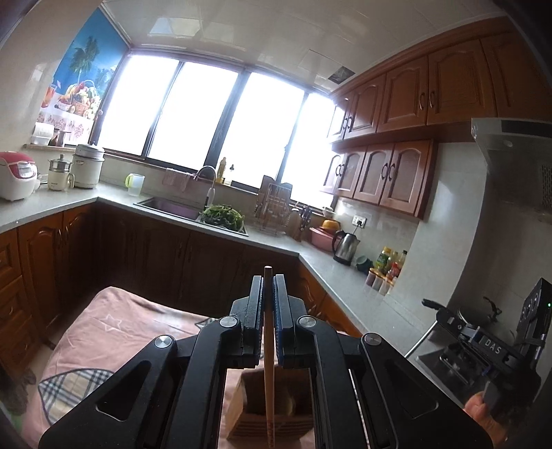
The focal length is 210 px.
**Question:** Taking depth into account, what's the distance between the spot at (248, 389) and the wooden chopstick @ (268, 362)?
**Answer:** 206 mm

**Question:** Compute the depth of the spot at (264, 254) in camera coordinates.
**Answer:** 1364 mm

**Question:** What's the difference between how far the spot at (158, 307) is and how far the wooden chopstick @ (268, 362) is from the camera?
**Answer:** 402 mm

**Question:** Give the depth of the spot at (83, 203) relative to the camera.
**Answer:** 919 mm

